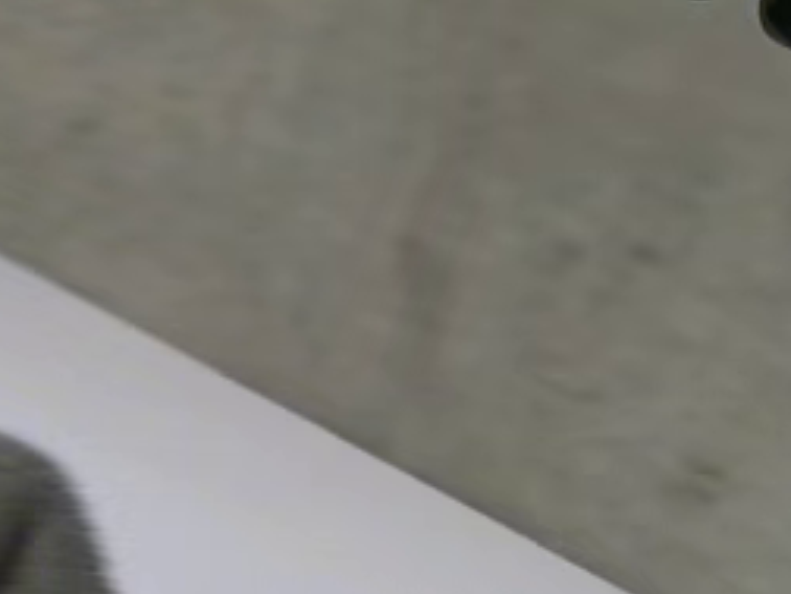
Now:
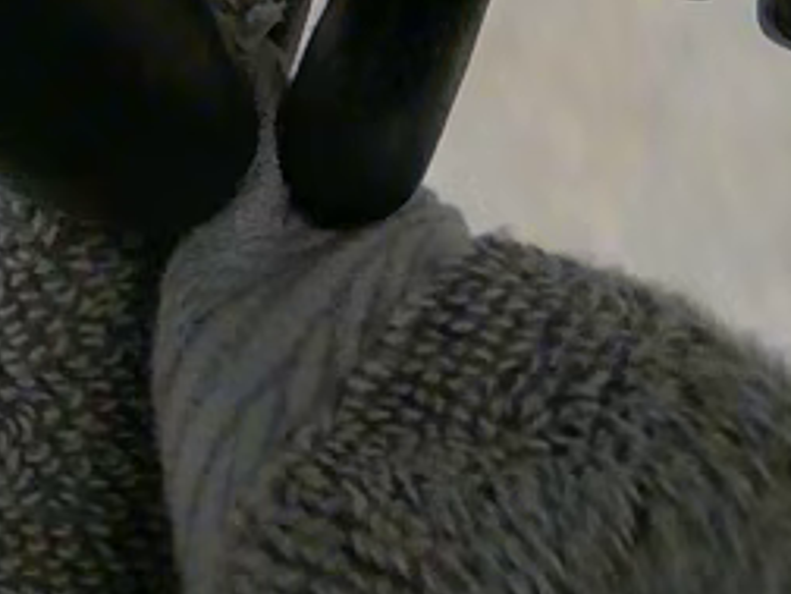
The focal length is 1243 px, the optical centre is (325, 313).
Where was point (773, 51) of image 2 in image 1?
out of view
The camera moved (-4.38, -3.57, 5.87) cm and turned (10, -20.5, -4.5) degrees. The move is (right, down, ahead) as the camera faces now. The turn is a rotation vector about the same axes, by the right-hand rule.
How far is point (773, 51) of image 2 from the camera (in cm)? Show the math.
Match in image 1: out of view, so can't triangulate
Estimated depth ≈ 68.6 cm
